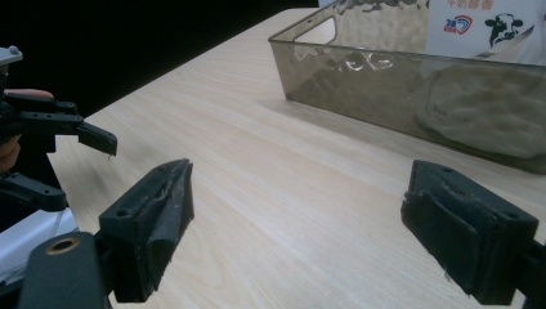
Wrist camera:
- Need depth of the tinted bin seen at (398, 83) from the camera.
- 21.8 centimetres
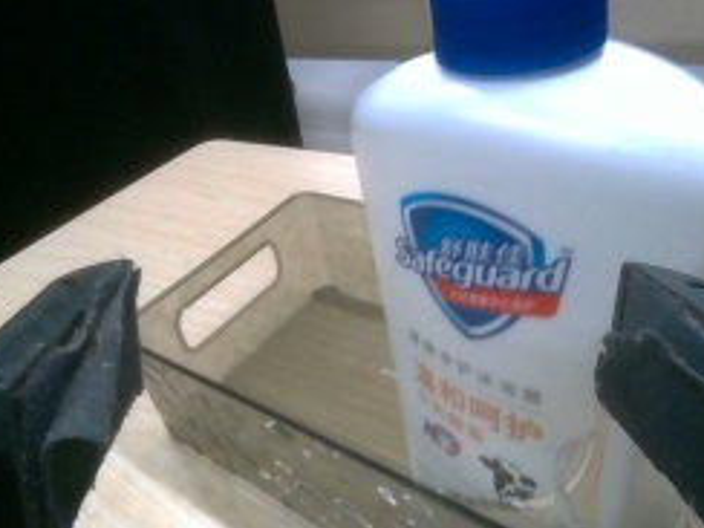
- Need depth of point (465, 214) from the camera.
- 14.4 centimetres
